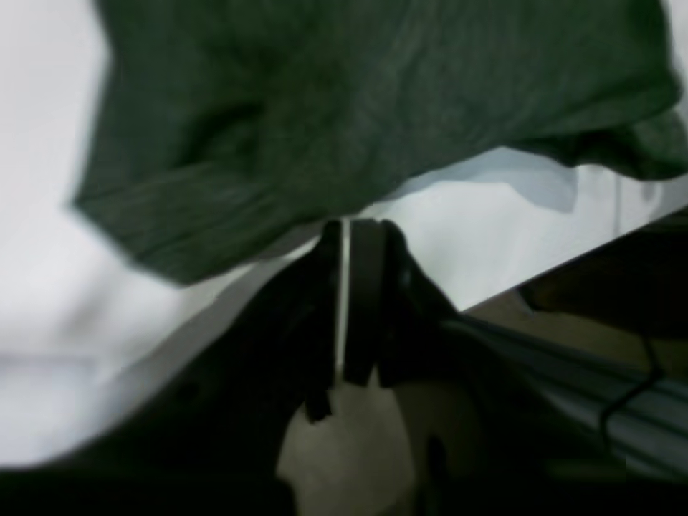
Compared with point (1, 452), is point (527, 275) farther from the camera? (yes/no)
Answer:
Yes.
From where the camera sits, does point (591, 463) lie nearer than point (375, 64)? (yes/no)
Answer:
Yes.
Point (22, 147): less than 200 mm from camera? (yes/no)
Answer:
Yes.
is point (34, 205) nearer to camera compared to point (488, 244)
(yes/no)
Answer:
Yes.
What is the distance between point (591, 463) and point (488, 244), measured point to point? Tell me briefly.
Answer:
Estimated: 138 mm.
